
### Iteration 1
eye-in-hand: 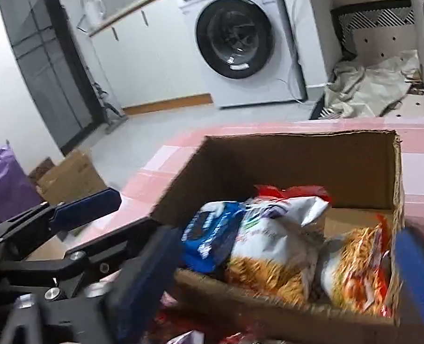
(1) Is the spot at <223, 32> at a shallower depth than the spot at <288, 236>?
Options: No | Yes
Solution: No

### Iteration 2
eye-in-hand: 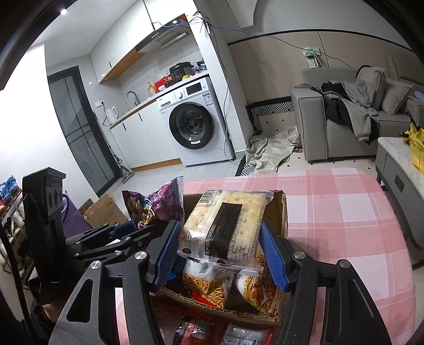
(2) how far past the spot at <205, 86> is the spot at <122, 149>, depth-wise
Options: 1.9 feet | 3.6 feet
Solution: 3.6 feet
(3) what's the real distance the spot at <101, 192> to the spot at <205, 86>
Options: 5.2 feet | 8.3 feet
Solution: 8.3 feet
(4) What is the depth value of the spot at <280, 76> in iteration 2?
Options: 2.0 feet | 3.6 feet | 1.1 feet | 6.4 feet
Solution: 6.4 feet
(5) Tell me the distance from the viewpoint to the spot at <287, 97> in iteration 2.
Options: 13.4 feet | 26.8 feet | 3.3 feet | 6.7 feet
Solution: 6.7 feet
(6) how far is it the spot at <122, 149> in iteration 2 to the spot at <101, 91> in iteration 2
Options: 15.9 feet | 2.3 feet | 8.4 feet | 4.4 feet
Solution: 4.4 feet
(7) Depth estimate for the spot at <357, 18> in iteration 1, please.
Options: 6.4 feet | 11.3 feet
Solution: 6.4 feet
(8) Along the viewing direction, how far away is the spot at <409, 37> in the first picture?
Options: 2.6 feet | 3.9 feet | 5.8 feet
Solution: 5.8 feet
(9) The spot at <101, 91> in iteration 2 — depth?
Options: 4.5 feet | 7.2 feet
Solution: 7.2 feet
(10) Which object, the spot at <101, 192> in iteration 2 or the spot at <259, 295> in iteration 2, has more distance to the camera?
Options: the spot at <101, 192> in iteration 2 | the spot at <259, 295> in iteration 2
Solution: the spot at <101, 192> in iteration 2
